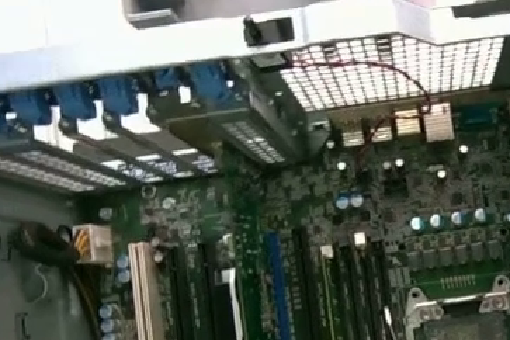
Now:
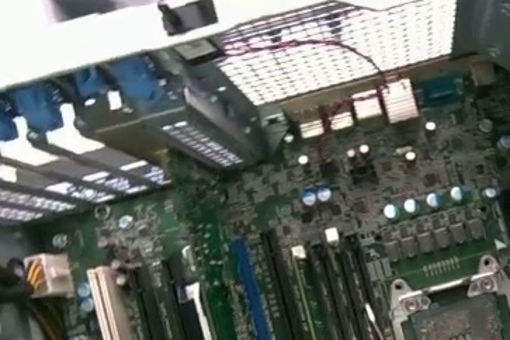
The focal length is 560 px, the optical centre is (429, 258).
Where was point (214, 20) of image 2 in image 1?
[290, 37]
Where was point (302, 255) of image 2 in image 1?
[330, 254]
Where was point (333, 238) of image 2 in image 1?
[361, 241]
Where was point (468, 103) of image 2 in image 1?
[501, 131]
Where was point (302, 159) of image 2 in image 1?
[340, 165]
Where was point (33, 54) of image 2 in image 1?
[126, 49]
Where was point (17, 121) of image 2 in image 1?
[96, 103]
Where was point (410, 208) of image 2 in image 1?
[435, 223]
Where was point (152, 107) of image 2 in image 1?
[218, 105]
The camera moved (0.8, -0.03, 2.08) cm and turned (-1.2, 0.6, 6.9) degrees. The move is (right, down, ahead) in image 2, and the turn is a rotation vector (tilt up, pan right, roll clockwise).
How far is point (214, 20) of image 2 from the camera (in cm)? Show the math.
In image 1: (290, 37)
Lens distortion: small
Without the rotation = (290, 37) rotated by (1.2, -0.6, -6.9) degrees = (256, 42)
Disparity in x = 256 - 214 = 42 px
Pixels from centre = 256 - 429 = -173 px
Depth = (focal length * move right - pixels from centre * move ahead) / disparity = (560 * 0.8 - (-173) * 2.08) / 42 = (448 - (-359.84)) / 42 = 807.84 / 42 = 19.2 cm
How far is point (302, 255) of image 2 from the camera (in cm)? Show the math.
In image 1: (330, 254)
Lens distortion: small
Without the rotation = (330, 254) rotated by (1.2, -0.6, -6.9) degrees = (323, 255)
Disparity in x = 323 - 302 = 21 px
Pixels from centre = 323 - 429 = -106 px
Depth = (focal length * move right - pixels from centre * move ahead) / disparity = (560 * 0.8 - (-106) * 2.08) / 21 = (448 - (-220.48)) / 21 = 668.48 / 21 = 31.8 cm
